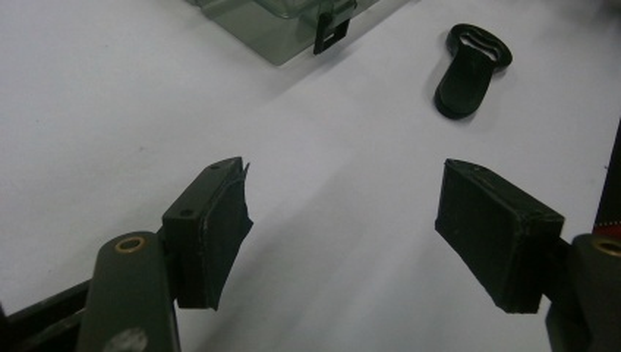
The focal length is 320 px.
the depth at the point at (328,15)? Measure in cm.
Answer:
I'd say 16.3 centimetres.
Give the 3D distance separating the black bottle opener at pixel (469,69) and the point at (90,222). Measure in cm.
Answer:
About 21.6 centimetres, straight-line.
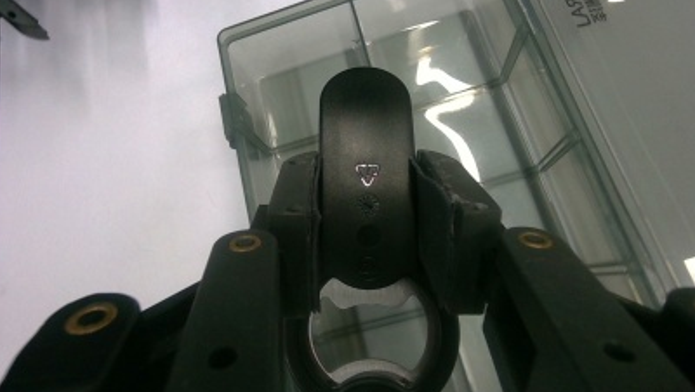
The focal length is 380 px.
the depth at the point at (186,19)? Measure in cm.
Answer:
I'd say 23.7 centimetres.
Give the 3D distance separating the point at (119,214) and the black bottle opener at pixel (365,188). Measure in cm.
Answer:
About 17.9 centimetres, straight-line.
